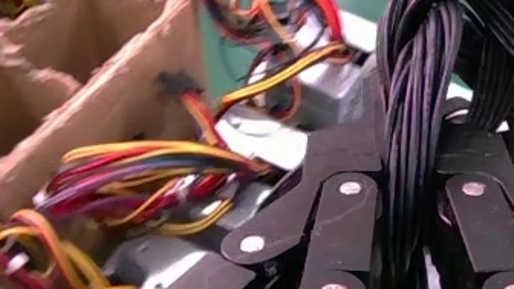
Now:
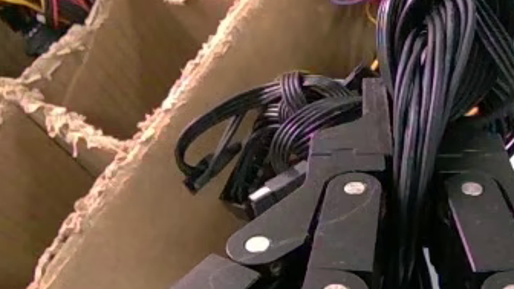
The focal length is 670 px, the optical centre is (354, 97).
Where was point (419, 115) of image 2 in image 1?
moved
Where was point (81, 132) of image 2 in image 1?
out of view
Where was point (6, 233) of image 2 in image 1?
out of view
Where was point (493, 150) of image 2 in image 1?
on the gripper
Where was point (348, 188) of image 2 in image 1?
on the gripper
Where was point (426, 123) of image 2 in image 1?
moved
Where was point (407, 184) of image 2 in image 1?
on the gripper
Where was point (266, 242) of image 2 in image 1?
on the gripper
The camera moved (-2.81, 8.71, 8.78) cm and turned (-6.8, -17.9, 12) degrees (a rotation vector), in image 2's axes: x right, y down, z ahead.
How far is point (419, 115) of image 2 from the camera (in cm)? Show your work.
Match in image 1: it moved, so can't triangulate
Estimated depth ≈ 13.0 cm
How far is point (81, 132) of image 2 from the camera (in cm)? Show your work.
Match in image 1: out of view, so can't triangulate
Estimated depth ≈ 29.2 cm
